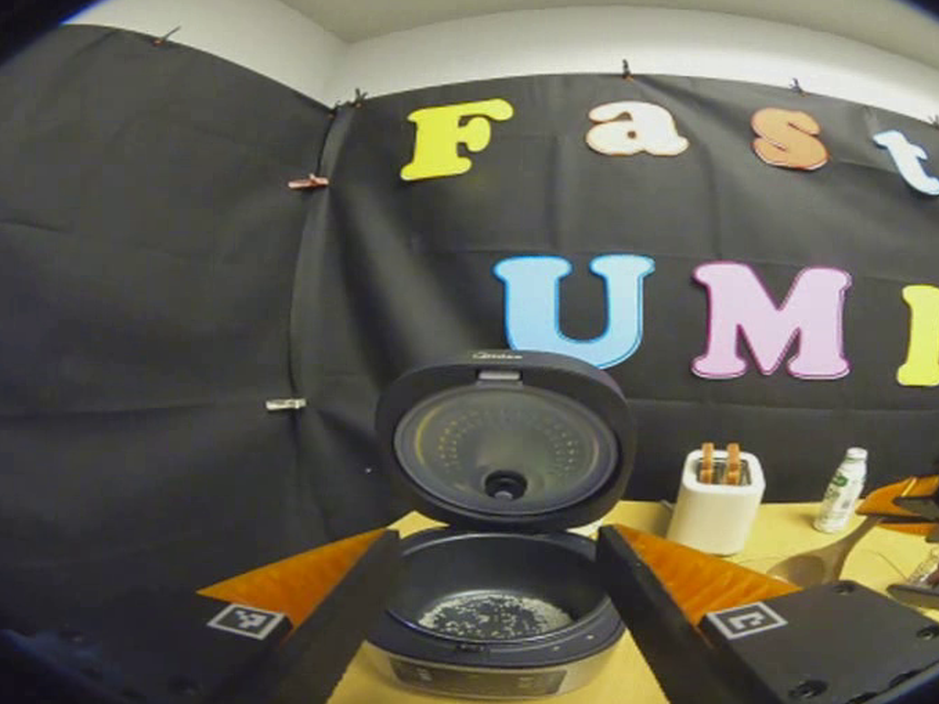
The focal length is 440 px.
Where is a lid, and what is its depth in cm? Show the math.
Location: (504, 423)
Endpoints: (380, 441), (634, 441)
Apparent span = 634 - 380 = 254 px
Real span ≈ 24.4 cm
Depth = focal length × real span / apparent span = 440 × 24.4 / 254 = 42.3 cm
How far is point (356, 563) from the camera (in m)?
0.118
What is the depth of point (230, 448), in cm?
89.9
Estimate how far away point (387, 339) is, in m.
0.992
